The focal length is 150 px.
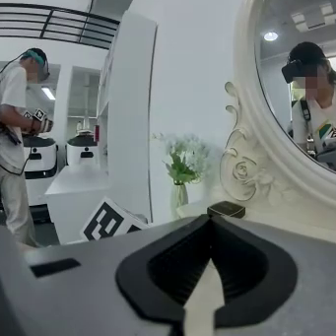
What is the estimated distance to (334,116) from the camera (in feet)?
0.479

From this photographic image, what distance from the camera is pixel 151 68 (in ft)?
2.841

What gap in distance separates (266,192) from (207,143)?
0.805 feet

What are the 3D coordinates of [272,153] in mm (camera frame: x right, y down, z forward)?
(207, -25, 248)

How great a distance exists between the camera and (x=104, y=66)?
121.9 centimetres

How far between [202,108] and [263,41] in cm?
27.7

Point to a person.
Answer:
(14, 142)

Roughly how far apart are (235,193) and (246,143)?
0.443 feet

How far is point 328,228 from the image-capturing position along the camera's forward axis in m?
0.168

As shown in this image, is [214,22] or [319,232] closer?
[319,232]

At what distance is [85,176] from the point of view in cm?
119.0

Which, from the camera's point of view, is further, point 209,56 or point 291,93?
point 209,56

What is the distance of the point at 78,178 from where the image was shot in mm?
1119

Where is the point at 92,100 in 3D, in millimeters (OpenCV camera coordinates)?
(-1786, -1449, 3144)

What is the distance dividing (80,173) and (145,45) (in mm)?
1131

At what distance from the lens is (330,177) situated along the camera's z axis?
15.6 centimetres

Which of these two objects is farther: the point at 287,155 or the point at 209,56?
the point at 209,56

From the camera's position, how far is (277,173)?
0.254m
